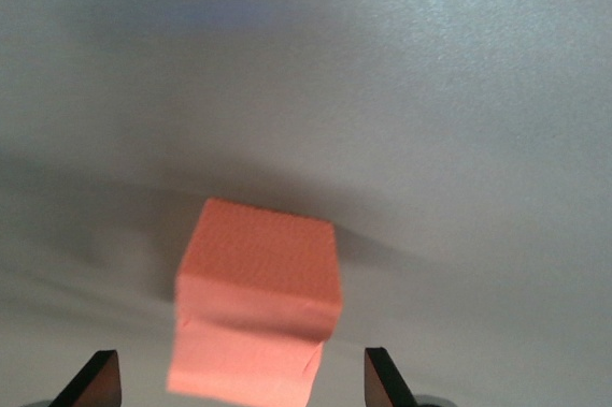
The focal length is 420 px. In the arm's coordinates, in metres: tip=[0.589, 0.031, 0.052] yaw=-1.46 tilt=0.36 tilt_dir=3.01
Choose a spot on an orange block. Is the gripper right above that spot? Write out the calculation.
Orange block: at (257, 305)
Where the gripper would land: (243, 356)
Gap right in the picture ≈ 0.006 m
Gap up in the picture ≈ 0.029 m
Picture right, in the arm's axes = (cos(yaw), sin(yaw)) = (cos(-1.46), sin(-1.46)) = (0.111, -0.994)
Picture up, in the arm's axes = (-sin(yaw), cos(yaw)) = (0.994, 0.111)
Move = gap right * picture right + gap up * picture up = 0.006 * (0.111, -0.994) + 0.029 * (0.994, 0.111) = (0.029, -0.003) m
New position = tip + move = (0.589, 0.031) + (0.029, -0.003) = (0.618, 0.028) m
Distance to move = sqrt(0.029^2 + (-0.003)^2) = 0.029 m
Lined up (within 0.02 m)? 0.029 >= 0.02, so no
